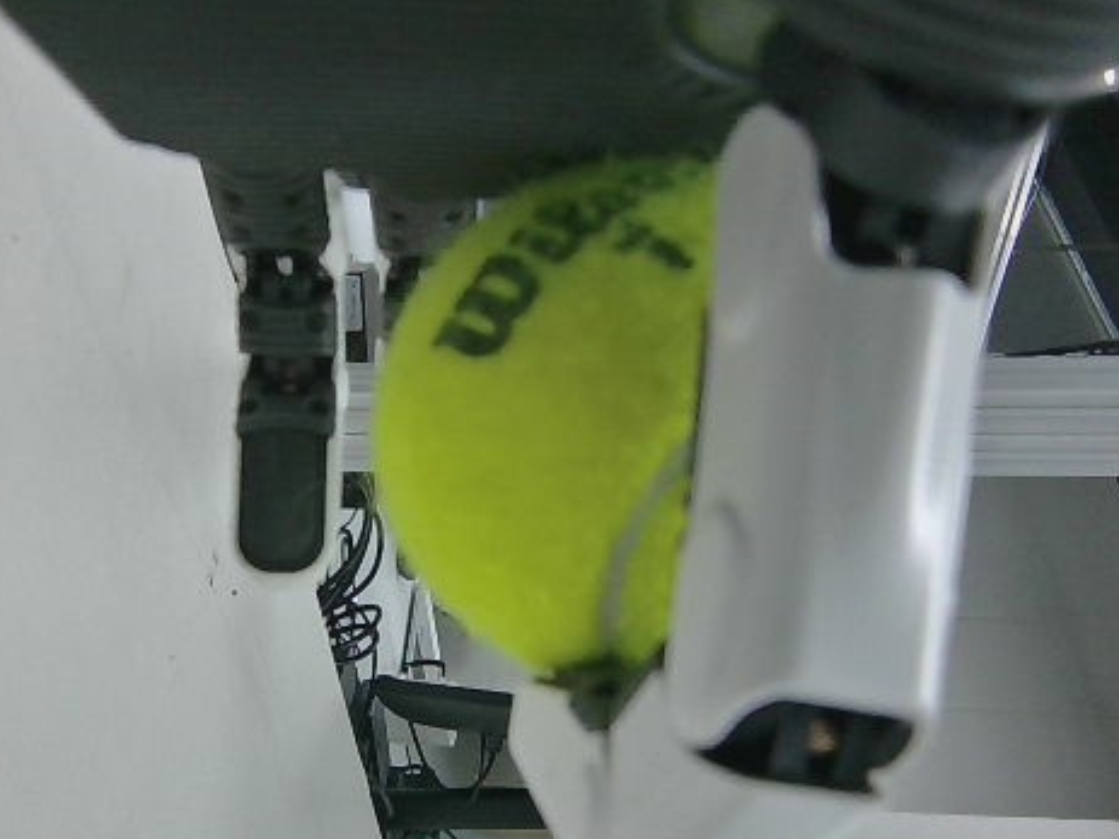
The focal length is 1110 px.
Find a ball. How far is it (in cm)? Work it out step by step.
Location: (549, 346)
Endpoints: (512, 656), (561, 175)
Size in the image = sqrt((561 - 512)^2 + (656 - 175)^2) = 483 px
Actual size: about 4.6 cm
Depth = focal length * actual size / size in the image = 1110 * 4.6 / 483 = 10.6 cm
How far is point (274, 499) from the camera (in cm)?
19.4
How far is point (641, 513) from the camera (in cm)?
10.2
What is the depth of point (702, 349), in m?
0.091
